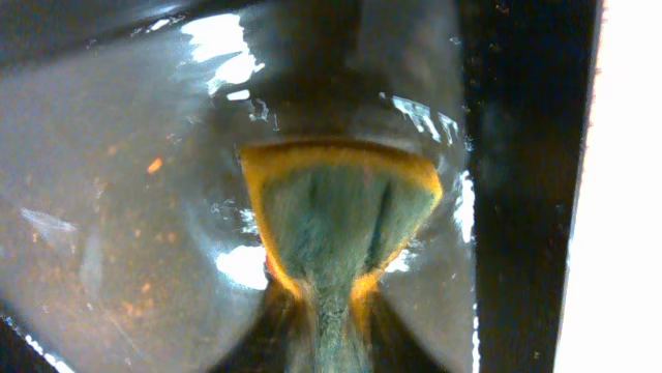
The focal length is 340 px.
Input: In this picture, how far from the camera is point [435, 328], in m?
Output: Maybe 0.141 m.
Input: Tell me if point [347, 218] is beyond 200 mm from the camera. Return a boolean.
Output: False
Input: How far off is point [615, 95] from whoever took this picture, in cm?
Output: Close to 10.5 cm.
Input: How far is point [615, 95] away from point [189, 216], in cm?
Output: About 14.0 cm.
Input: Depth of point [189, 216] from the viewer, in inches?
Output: The depth is 4.2 in.
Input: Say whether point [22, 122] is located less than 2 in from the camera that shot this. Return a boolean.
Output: False
